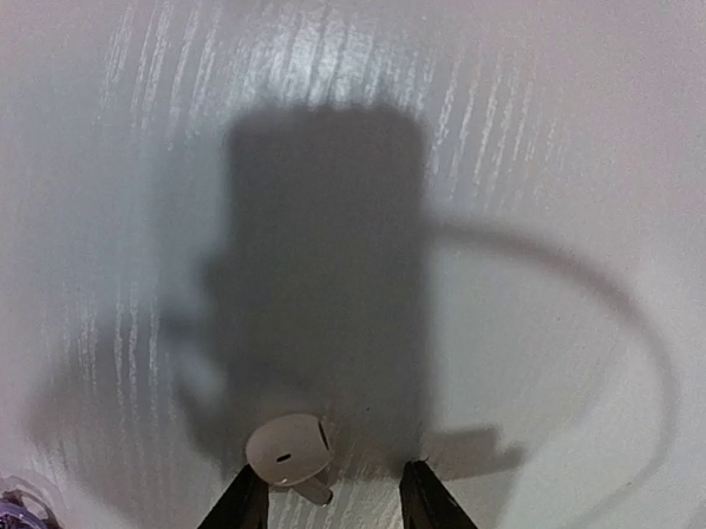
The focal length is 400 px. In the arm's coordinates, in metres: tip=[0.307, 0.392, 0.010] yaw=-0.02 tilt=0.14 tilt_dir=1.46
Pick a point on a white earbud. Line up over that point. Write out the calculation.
White earbud: pixel (287, 451)
Going straight down, the gripper lands at: (334, 479)
Error right in the image ~ -0.010 m
Error up in the image ~ 0.016 m
Image right, in the arm's axes = (cos(yaw), sin(yaw)) = (cos(-0.02), sin(-0.02)) = (1.000, -0.020)
Image up, in the arm's axes = (-sin(yaw), cos(yaw)) = (0.020, 1.000)
Move = error right * image right + error up * image up = -0.010 * (1.000, -0.020) + 0.016 * (0.020, 1.000) = (-0.010, 0.016) m
Goal = tip + move = (0.307, 0.392) + (-0.010, 0.016) = (0.297, 0.408) m
Length of the move = sqrt((-0.010)**2 + 0.016**2) = 0.019 m
Already lined up (within 0.02 m)? 0.019 < 0.02, so yes
